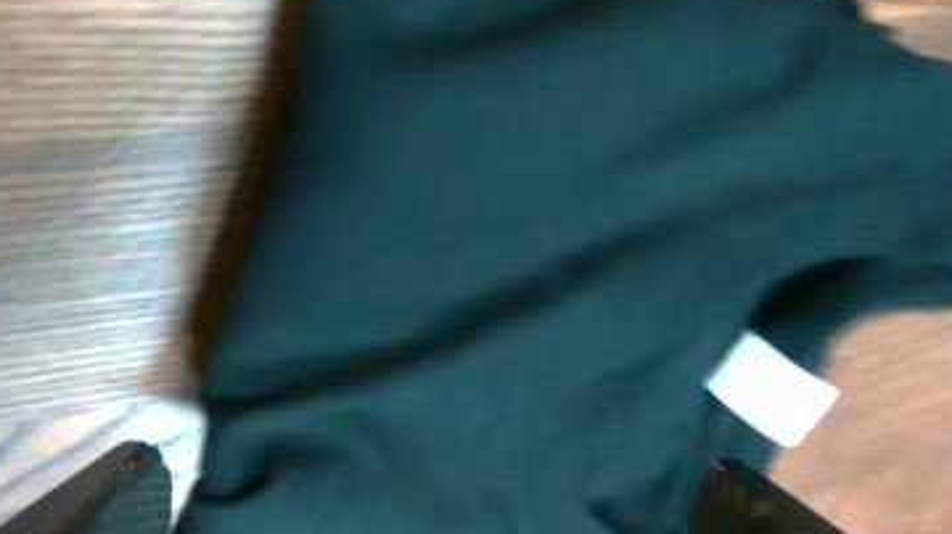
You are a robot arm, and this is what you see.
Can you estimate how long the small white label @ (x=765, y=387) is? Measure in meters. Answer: Lengthwise, the small white label @ (x=765, y=387) comes in at around 0.039 m.
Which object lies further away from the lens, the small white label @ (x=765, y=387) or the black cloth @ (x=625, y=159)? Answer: Seen from the camera, of the small white label @ (x=765, y=387) and the black cloth @ (x=625, y=159) the further one is the small white label.
